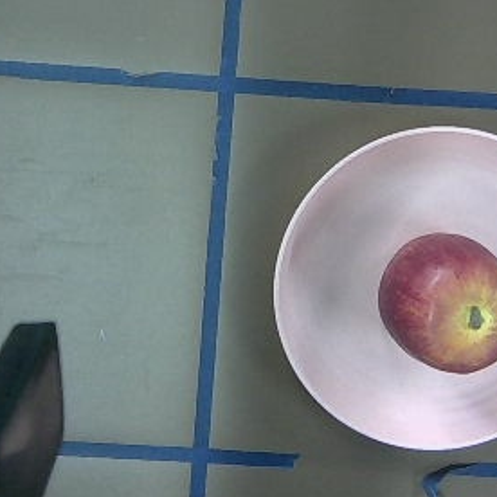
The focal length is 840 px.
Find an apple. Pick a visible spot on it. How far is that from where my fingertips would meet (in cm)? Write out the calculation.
Where the fingertips would meet: at (310, 343), depth ≈ 15.9 cm
Apple: at (447, 307), depth ≈ 45.1 cm
Forward = object depth - fingertip depth = 45.1 - 15.9 = 29.2 cm
Right of the fingertips ≈ 9.4 cm
Down from the fingertips ≈ 5.1 cm
Distance = sqrt(forward^2 + right^2 + down^2) = sqrt(29.2^2 + 9.4^2 + 5.1^2) = 31.1 cm
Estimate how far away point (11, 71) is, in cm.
50.5
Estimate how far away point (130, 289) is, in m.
0.522
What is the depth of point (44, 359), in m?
0.132
